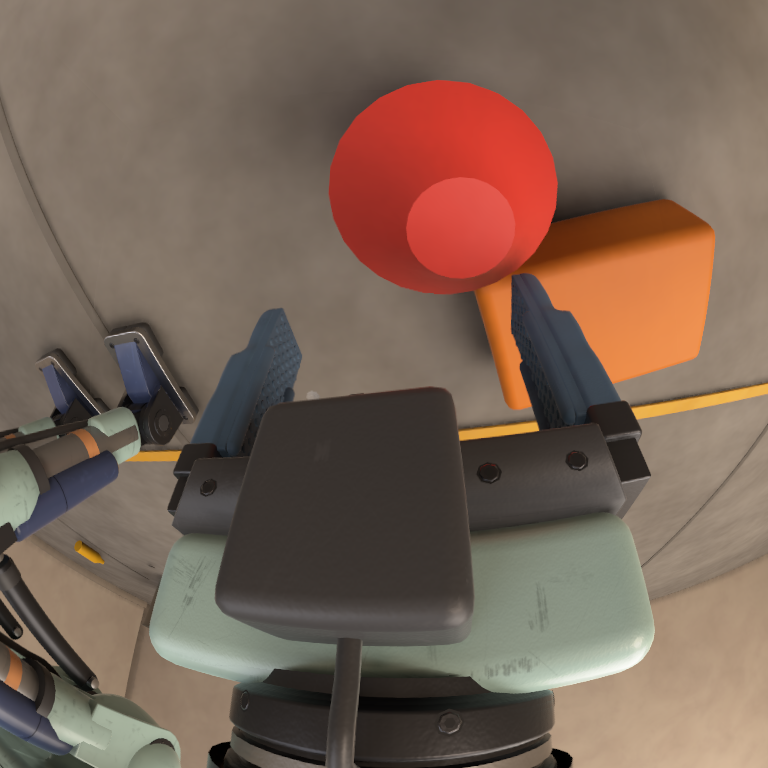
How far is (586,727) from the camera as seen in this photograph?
1.226 metres

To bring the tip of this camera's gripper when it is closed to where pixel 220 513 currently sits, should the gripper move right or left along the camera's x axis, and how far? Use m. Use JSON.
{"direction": "left", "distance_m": 0.041}

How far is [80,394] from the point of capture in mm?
439

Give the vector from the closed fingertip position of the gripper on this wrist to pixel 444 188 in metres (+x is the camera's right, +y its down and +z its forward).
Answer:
(0.010, -0.025, -0.064)

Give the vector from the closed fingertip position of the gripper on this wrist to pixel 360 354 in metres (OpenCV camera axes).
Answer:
(-0.032, -0.004, 0.249)

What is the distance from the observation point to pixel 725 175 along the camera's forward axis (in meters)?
0.219

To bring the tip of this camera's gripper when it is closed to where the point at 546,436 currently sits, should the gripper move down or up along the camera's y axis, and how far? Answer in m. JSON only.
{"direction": "down", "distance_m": 0.039}

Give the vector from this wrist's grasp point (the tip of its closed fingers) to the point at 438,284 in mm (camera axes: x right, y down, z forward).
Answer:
(15, -10, -16)

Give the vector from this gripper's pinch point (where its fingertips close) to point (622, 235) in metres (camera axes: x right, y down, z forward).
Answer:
(0.176, -0.085, 0.075)

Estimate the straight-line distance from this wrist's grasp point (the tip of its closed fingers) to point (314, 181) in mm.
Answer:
195

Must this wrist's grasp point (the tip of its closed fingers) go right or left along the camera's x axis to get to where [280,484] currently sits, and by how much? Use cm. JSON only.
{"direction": "left", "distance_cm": 2.0}

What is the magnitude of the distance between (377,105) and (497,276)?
0.081 meters

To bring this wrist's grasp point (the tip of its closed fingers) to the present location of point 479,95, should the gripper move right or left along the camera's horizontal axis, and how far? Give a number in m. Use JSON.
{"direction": "right", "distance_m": 0.026}

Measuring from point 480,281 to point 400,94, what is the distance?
0.255 ft

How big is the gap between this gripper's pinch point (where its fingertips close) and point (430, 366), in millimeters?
262

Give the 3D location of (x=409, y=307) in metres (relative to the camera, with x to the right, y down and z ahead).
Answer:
(0.025, -0.075, 0.361)

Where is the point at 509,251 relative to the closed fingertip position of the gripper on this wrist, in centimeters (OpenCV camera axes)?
(3.2, -1.2, -5.0)

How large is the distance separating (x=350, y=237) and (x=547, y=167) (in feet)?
0.263

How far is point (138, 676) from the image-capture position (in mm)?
1751

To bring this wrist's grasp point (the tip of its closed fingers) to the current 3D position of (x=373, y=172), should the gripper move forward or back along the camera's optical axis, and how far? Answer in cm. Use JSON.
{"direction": "back", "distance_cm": 4.8}
